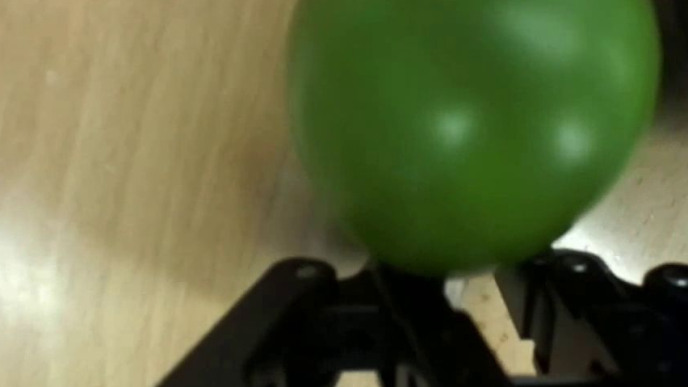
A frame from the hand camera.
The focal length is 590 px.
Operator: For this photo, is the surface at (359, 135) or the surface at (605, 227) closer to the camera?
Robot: surface at (359, 135)
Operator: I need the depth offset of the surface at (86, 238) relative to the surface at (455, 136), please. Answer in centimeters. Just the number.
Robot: 3.7
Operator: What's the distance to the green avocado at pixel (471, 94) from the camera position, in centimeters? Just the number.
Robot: 10.1
